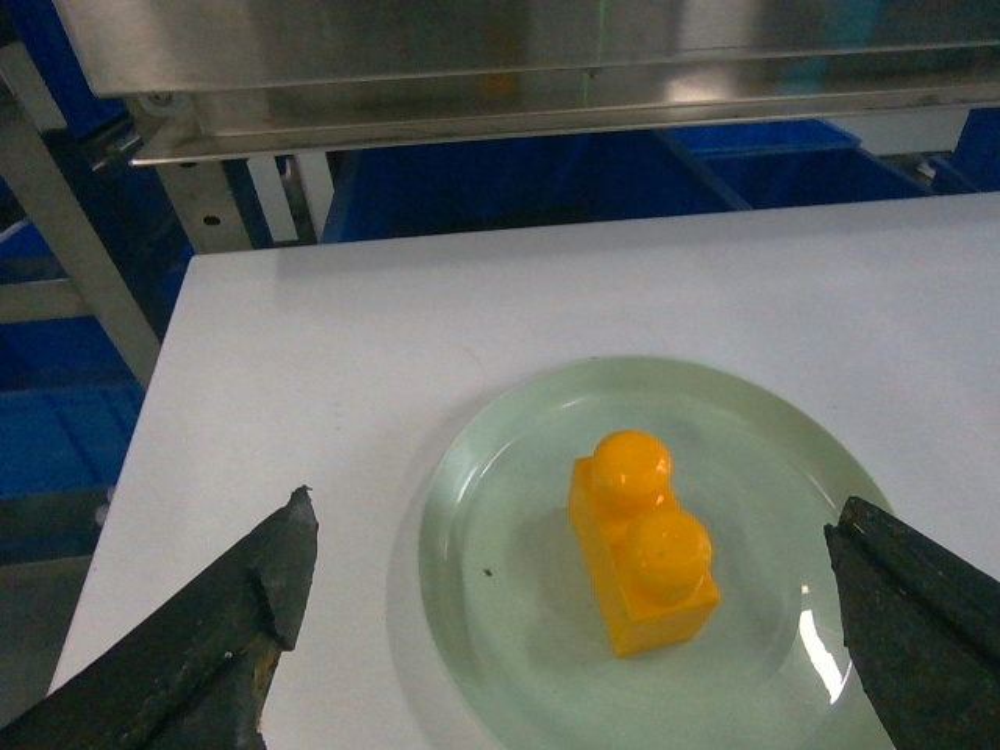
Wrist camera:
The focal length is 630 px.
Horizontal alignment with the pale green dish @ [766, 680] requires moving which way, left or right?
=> right
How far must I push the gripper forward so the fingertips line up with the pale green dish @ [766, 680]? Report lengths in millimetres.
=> approx. 60 millimetres
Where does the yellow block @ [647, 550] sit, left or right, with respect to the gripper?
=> right
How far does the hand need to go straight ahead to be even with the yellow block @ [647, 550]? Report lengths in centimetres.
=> approx. 6.4 centimetres
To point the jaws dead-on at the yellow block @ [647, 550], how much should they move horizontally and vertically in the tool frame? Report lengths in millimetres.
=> right by 32 millimetres; down by 69 millimetres
